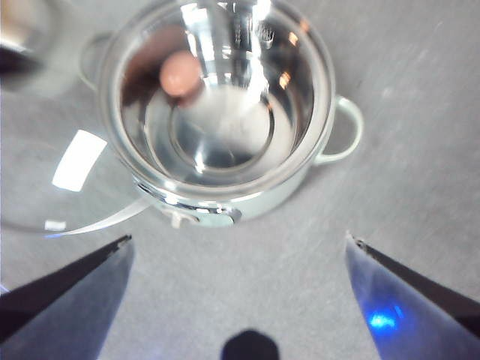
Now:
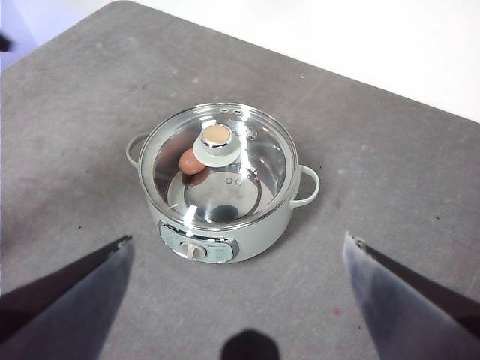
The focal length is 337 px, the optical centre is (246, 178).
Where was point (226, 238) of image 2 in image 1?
[223, 208]
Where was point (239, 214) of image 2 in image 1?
[243, 156]
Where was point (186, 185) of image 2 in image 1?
[171, 107]
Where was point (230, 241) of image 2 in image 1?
[230, 211]
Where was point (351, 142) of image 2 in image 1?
[407, 46]
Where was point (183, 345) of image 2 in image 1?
[173, 312]
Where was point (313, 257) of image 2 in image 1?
[336, 212]
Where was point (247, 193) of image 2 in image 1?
[255, 126]
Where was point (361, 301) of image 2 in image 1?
on the gripper
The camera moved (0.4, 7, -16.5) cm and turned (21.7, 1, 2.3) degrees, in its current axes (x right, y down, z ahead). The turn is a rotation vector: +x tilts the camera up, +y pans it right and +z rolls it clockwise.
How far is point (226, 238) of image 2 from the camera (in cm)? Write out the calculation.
Same point in image 1: (223, 208)
Lens distortion: small
Corrected for the turn = (223, 208) rotated by (-21.7, -1, -2.3) degrees = (218, 349)
Disparity in y = 349 - 238 = 111 px
Pixels from centre = 349 - 178 = 171 px
Depth = (focal length × move down - pixels from centre × move ahead) / disparity = (337 × 7 - 171 × (-16.5)) / 111 = (2359 - (-2821.5)) / 111 = 5180.5 / 111 = 46.7 cm
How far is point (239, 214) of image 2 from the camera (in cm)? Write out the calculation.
Same point in image 1: (243, 156)
Lens distortion: small
Corrected for the turn = (243, 156) rotated by (-21.7, -1, -2.3) degrees = (239, 288)
Disparity in y = 288 - 214 = 74 px
Pixels from centre = 288 - 178 = 110 px
Depth = (focal length × move down - pixels from centre × move ahead) / disparity = (337 × 7 - 110 × (-16.5)) / 74 = (2359 - (-1815)) / 74 = 4174 / 74 = 56.4 cm
